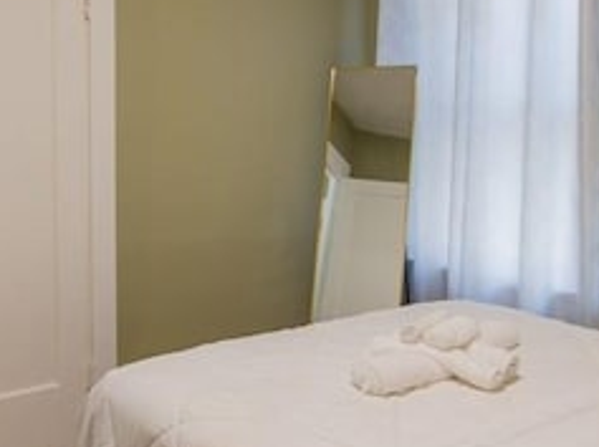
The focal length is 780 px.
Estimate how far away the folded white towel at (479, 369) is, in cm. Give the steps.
Edges: (439, 357), (519, 368)
Physical size ≈ 19.9 cm
Size in the image = sqrt((519 - 439)^2 + (368 - 357)^2) = 81 px
Depth = focal length * physical size / size in the image = 780 * 19.9 / 81 = 191.6 cm
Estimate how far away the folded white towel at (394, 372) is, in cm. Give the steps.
Edges: (351, 381), (445, 365)
Physical size ≈ 23.3 cm
Size in the image = sqrt((445 - 351)^2 + (381 - 365)^2) = 95 px
Depth = focal length * physical size / size in the image = 780 * 23.3 / 95 = 191.3 cm
